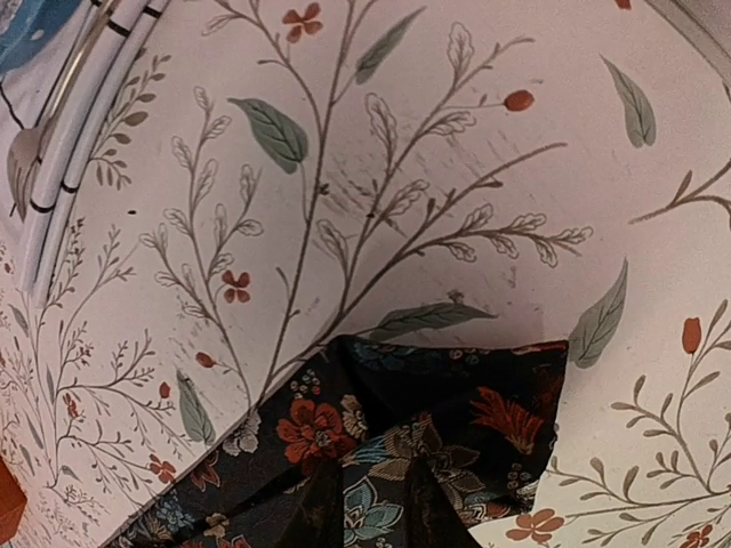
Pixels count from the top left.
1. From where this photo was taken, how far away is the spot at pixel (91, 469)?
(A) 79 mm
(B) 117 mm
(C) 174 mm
C
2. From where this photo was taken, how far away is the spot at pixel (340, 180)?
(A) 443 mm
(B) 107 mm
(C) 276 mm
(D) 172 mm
B
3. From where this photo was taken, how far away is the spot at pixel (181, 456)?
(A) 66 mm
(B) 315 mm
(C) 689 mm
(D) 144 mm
D
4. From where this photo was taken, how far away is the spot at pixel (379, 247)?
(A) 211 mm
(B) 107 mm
B
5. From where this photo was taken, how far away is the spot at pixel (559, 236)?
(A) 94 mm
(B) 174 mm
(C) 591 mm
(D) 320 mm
A
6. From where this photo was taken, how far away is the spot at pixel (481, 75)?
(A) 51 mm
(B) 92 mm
B
